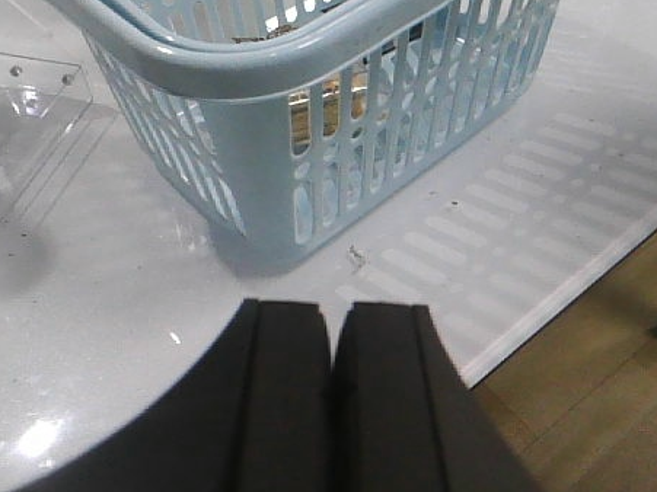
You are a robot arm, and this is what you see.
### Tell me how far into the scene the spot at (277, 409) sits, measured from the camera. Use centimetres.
8.7cm

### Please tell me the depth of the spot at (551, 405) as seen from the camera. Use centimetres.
120.9cm

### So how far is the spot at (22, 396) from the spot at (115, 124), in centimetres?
21.6cm

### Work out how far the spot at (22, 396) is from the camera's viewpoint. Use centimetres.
40.0cm

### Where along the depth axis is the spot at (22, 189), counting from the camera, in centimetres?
49.5cm

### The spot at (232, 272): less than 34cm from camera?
No

